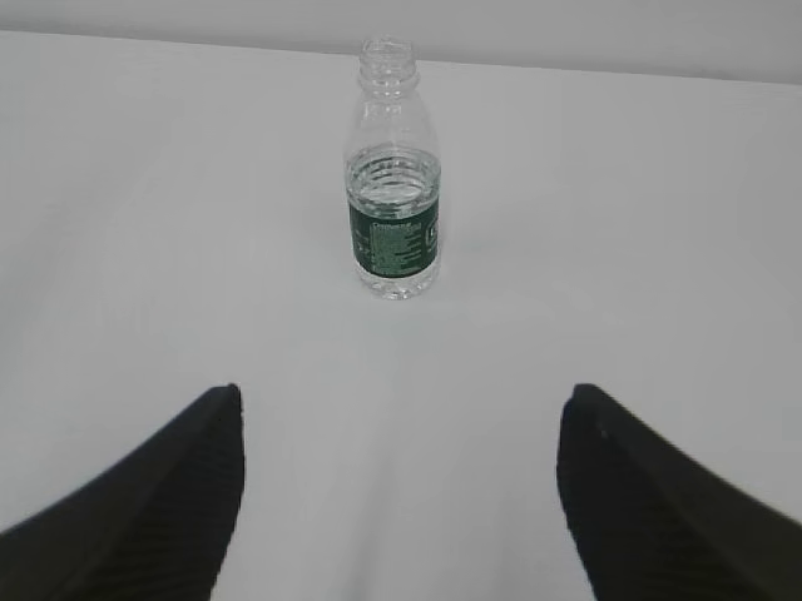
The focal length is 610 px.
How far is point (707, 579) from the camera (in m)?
0.07
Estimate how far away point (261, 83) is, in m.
0.61
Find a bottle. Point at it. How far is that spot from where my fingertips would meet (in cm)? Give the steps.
Where the fingertips would meet: at (397, 406), depth: about 12.1 cm
Bottle: at (391, 147), depth: about 35.3 cm
Ahead = object depth - fingertip depth = 35.3 - 12.1 = 23.2 cm
Right of the fingertips: about -0.6 cm
Down from the fingertips: about -10.1 cm
Straight-line distance = sqrt(ahead^2 + right^2 + down^2) = sqrt(23.2^2 + (-0.6)^2 + (-10.1)^2) = 25.3 cm
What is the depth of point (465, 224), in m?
0.48
